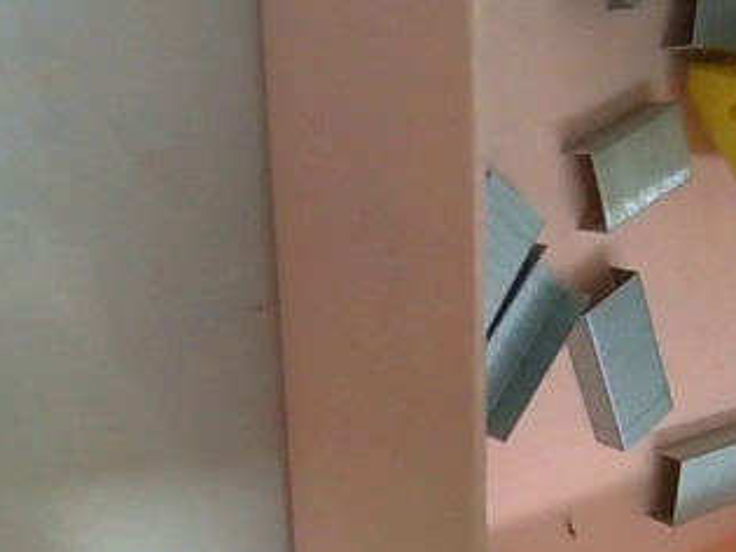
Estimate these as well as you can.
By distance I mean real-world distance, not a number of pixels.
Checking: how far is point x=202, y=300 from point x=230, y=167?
Point x=202, y=300 and point x=230, y=167 are 0.015 meters apart.
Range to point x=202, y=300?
Relative to the camera, point x=202, y=300 sits at a depth of 0.105 meters.
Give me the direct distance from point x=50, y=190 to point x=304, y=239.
The straight-line distance between point x=50, y=190 and point x=304, y=239 is 0.027 meters.
